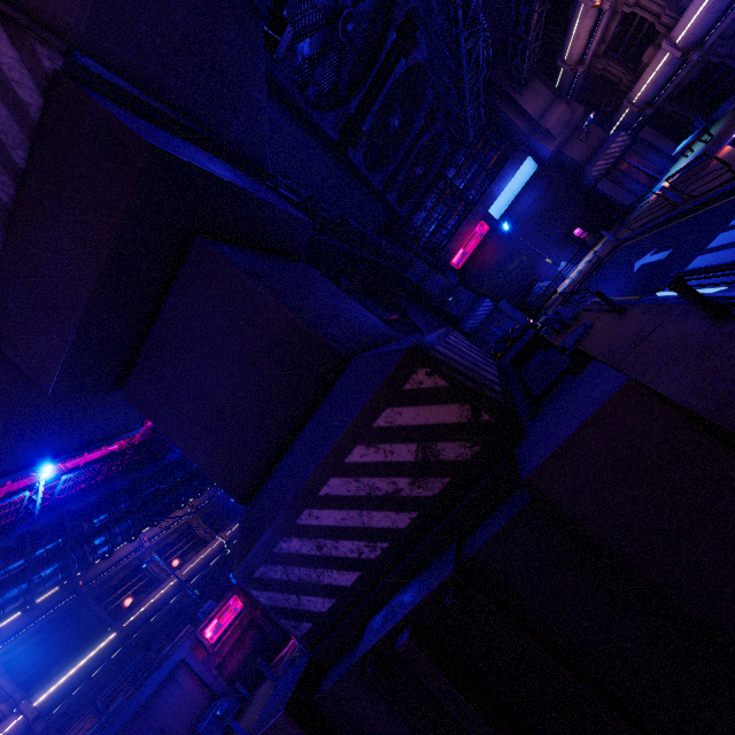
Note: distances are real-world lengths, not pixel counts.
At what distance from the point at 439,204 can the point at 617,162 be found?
11.5 meters

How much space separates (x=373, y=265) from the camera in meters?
28.8

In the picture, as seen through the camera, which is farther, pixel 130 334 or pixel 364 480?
pixel 130 334

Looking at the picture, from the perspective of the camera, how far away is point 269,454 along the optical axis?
3.54 metres

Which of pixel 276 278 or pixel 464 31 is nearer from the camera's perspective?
pixel 276 278

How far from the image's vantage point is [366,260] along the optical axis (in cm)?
2750

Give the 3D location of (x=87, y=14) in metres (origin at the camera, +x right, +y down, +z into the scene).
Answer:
(-2.28, -2.88, 3.00)

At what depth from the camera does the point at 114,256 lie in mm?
3273

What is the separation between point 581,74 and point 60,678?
46257 millimetres

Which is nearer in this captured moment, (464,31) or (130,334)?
(130,334)

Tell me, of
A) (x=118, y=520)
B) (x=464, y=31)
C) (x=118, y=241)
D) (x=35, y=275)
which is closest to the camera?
(x=118, y=241)

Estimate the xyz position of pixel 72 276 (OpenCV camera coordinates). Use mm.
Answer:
(-2718, -842, 3391)

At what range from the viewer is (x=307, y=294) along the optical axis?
13.1 ft

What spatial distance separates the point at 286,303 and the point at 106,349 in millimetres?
1979

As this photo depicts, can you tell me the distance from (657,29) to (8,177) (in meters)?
26.1

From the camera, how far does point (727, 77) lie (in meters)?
17.8

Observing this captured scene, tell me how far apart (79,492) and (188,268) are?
19.3 metres

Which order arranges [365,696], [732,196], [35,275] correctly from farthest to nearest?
[732,196], [35,275], [365,696]

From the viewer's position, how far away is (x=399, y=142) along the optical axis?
1853 cm

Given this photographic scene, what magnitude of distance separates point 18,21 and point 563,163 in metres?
30.9

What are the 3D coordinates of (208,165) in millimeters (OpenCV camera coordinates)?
(-1648, -2088, 3807)

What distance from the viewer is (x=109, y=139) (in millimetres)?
3025

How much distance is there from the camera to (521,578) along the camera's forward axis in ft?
7.15
